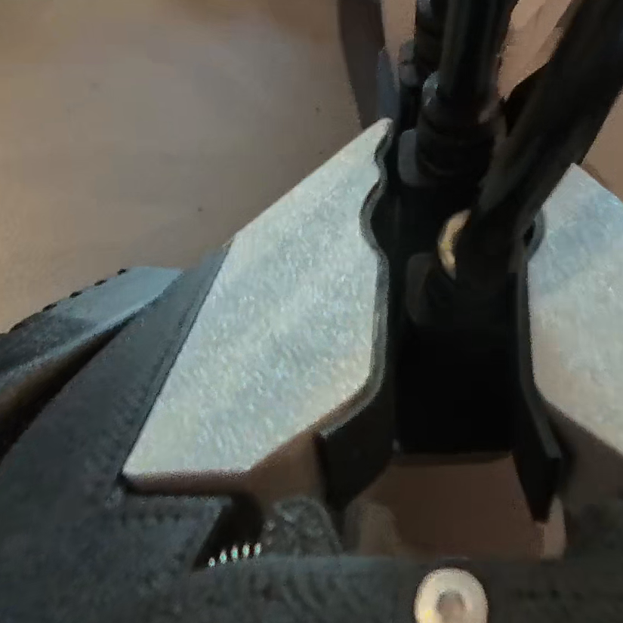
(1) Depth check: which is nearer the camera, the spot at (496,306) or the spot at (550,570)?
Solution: The spot at (550,570).
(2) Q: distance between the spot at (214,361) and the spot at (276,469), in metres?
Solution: 0.018 m.
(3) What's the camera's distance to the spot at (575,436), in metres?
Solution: 0.067 m.
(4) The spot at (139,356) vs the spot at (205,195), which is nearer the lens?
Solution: The spot at (139,356).
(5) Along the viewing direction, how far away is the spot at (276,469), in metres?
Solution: 0.072 m.
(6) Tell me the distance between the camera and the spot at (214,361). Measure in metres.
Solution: 0.084 m.
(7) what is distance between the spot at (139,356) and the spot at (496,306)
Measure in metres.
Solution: 0.053 m.
